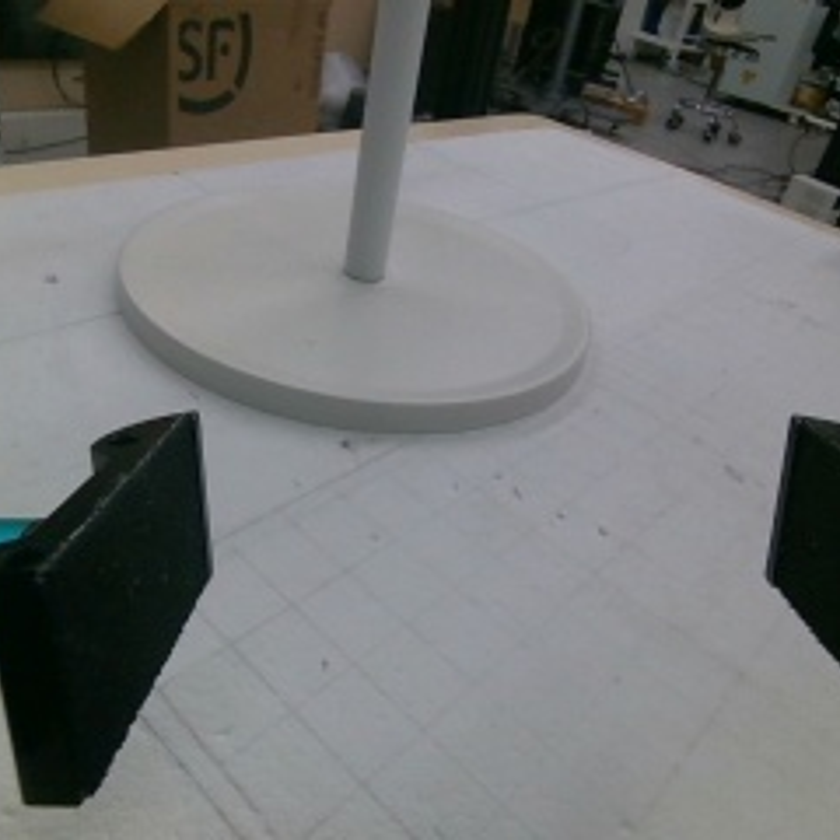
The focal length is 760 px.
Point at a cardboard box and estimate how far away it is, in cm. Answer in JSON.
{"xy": [201, 64], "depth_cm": 163.7}
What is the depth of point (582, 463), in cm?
27.2
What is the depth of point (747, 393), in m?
0.342
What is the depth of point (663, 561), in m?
0.237
